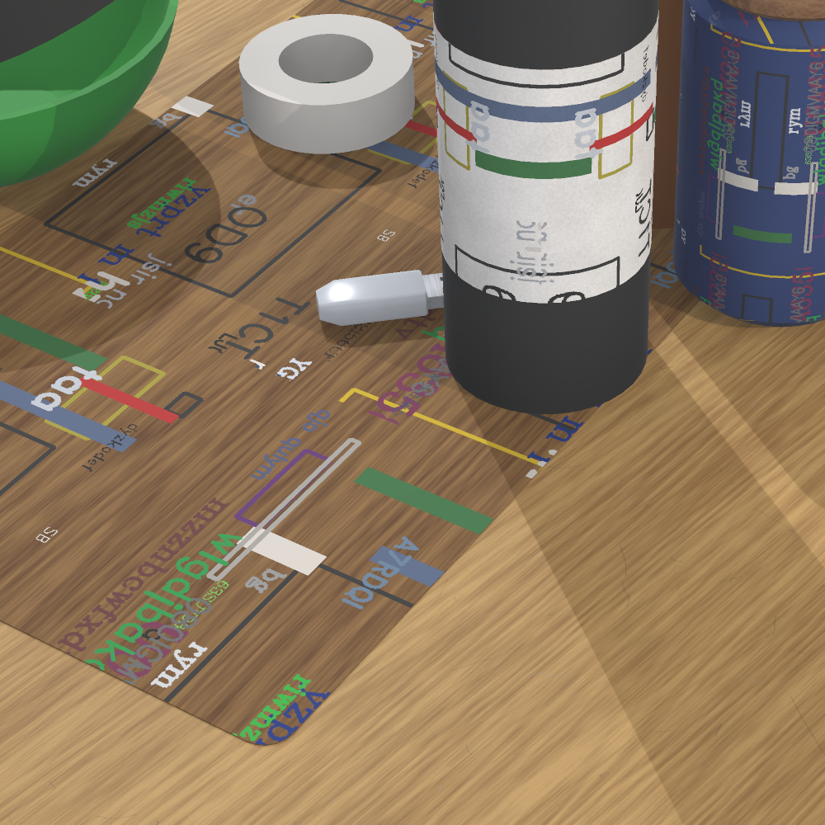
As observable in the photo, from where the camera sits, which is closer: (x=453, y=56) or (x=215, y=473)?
(x=453, y=56)

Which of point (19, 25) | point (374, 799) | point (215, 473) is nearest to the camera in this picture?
point (19, 25)

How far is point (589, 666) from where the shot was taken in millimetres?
619

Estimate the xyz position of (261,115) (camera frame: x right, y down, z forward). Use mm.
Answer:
(-50, -99, 806)

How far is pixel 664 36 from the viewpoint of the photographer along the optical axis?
0.721 meters

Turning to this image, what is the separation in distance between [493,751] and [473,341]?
140 mm

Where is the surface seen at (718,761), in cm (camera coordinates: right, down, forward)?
(7.5, 8.5, 59.2)

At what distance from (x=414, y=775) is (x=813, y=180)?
0.212 metres

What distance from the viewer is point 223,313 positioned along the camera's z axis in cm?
73.9

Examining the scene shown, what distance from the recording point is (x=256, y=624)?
634 millimetres

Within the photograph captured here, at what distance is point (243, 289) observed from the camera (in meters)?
0.748

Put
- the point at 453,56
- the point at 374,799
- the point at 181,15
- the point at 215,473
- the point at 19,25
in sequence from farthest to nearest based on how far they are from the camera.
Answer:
1. the point at 181,15
2. the point at 215,473
3. the point at 453,56
4. the point at 374,799
5. the point at 19,25

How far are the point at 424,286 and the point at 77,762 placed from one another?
0.660 ft

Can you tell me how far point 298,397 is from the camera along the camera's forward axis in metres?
0.707

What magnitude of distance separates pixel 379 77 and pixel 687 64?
0.486ft

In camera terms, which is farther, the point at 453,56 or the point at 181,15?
the point at 181,15

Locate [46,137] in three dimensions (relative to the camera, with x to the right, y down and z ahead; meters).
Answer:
(-0.114, -0.086, 0.753)

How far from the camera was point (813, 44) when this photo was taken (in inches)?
25.81

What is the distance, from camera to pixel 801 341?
71.9cm

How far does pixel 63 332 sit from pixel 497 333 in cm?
14.0

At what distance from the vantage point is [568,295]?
0.670 meters

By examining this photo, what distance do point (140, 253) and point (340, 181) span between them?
72 mm
